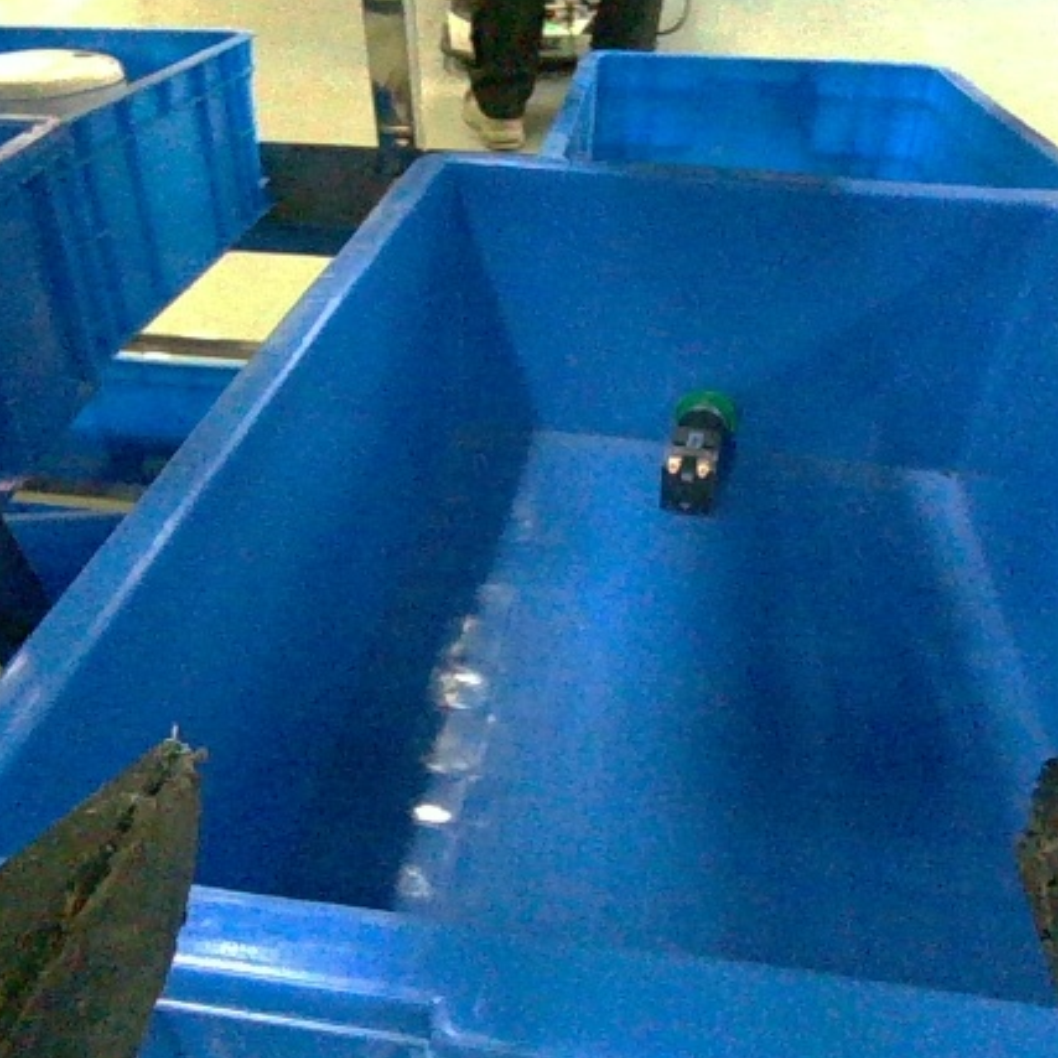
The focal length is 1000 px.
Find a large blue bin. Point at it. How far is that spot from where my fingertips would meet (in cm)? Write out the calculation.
Where the fingertips would meet: pixel (604, 781), depth ≈ 10.1 cm
Large blue bin: pixel (848, 120), depth ≈ 91.6 cm
Forward = object depth - fingertip depth = 91.6 - 10.1 = 81.5 cm
Right of the fingertips ≈ 30.0 cm
Down from the fingertips ≈ -43.0 cm
Straight-line distance = sqrt(forward^2 + right^2 + down^2) = sqrt(81.5^2 + 30.0^2 + (-43.0)^2) = 96.9 cm
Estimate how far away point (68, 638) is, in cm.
24.0
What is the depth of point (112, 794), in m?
0.087
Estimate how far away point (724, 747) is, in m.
0.449
